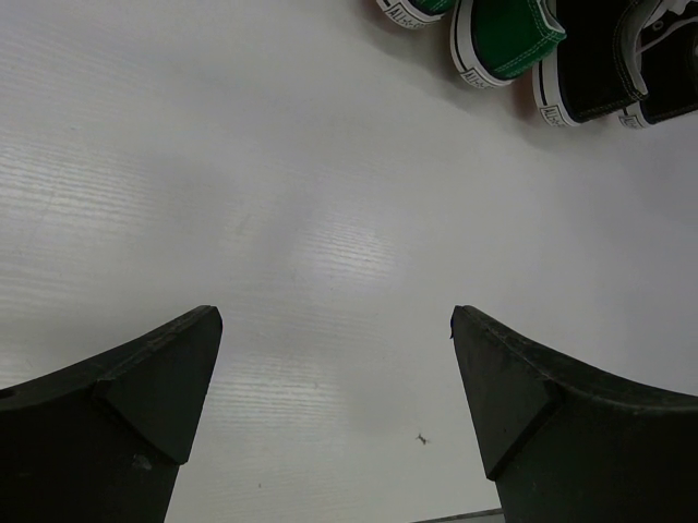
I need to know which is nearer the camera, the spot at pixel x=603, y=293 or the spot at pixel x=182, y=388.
The spot at pixel x=182, y=388 is nearer.
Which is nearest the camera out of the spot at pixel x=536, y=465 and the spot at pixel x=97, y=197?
Should be the spot at pixel x=536, y=465.
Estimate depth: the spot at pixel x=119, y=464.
The spot at pixel x=119, y=464 sits about 8.7 cm away.
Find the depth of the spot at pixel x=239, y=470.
28.4 cm.
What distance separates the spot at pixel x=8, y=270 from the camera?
22.2 cm or so.
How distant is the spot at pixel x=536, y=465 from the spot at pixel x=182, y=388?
roughly 9.0 cm
